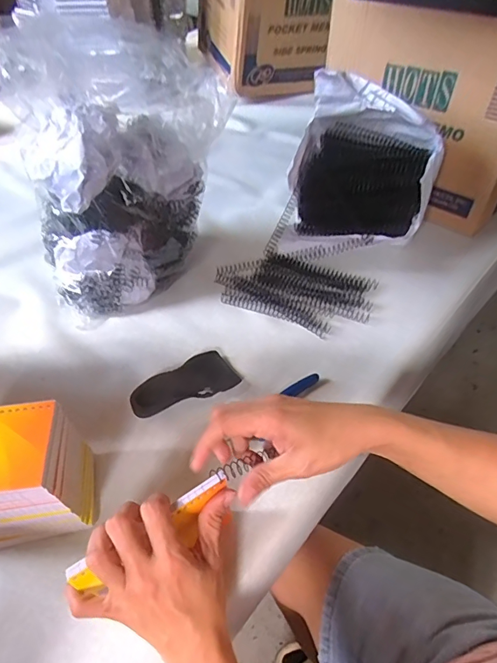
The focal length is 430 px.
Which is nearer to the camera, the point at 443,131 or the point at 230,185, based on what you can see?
the point at 443,131

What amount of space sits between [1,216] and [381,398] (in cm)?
68.9

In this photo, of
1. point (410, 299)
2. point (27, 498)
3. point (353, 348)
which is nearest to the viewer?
point (27, 498)

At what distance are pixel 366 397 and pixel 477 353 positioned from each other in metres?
1.267

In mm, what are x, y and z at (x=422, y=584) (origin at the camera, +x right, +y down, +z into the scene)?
(203, 297, 475)

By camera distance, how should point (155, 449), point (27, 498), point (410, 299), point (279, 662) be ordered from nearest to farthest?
1. point (27, 498)
2. point (155, 449)
3. point (410, 299)
4. point (279, 662)

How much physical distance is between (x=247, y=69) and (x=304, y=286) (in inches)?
25.41

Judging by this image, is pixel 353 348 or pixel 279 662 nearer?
pixel 353 348

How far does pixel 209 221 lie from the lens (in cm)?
72.6

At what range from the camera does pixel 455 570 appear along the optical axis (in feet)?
3.451

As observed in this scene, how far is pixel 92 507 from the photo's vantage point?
36.7 cm

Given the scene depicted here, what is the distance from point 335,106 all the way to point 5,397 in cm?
55.4

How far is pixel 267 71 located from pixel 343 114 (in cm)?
47.1

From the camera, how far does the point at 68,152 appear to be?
1.538 ft

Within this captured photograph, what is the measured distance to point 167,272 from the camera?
574 millimetres

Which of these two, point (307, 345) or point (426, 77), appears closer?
point (307, 345)

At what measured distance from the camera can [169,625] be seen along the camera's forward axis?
26.4cm

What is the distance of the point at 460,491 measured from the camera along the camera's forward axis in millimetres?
342

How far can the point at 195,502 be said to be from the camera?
30.6 centimetres

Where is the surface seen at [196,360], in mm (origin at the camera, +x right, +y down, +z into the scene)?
(-61, 37, 494)

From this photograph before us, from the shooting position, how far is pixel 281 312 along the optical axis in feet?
1.856

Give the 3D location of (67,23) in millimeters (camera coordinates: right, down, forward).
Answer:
(-387, -633, 999)

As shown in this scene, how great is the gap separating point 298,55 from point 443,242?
59.8 cm
